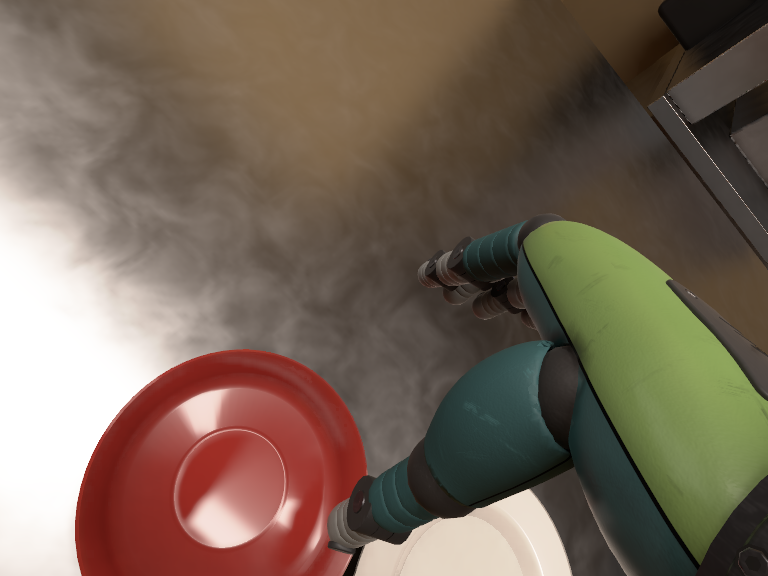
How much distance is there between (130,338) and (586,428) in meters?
0.32

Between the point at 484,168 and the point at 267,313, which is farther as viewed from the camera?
the point at 484,168

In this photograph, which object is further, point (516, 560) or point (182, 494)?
point (516, 560)

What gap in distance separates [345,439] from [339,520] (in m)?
0.19

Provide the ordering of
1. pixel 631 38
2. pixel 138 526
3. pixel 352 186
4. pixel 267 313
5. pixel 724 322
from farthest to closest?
pixel 631 38 > pixel 352 186 > pixel 267 313 > pixel 138 526 > pixel 724 322

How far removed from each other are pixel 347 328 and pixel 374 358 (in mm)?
38

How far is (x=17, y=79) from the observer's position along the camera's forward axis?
33.7cm

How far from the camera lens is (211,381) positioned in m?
0.32

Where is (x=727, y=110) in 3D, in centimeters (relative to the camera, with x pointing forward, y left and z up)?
(123.7, -95.0, 49.1)

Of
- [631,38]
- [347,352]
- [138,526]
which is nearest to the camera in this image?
[138,526]

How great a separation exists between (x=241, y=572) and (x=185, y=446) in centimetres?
9.0

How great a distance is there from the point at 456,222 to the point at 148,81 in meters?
0.34

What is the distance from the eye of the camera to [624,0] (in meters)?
1.63

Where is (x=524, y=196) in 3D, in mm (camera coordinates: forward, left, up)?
(631, -198, 129)

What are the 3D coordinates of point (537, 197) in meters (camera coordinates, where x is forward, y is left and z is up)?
(0.647, -0.222, 0.131)

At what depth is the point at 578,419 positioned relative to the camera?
84 millimetres

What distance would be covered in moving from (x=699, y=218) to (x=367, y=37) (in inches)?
31.21

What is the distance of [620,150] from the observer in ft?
2.78

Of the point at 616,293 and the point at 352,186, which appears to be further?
the point at 352,186

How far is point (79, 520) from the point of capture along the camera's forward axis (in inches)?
9.42

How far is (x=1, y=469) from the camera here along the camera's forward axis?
0.26 m

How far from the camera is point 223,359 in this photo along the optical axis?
31.0 cm

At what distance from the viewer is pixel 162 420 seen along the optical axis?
0.30m
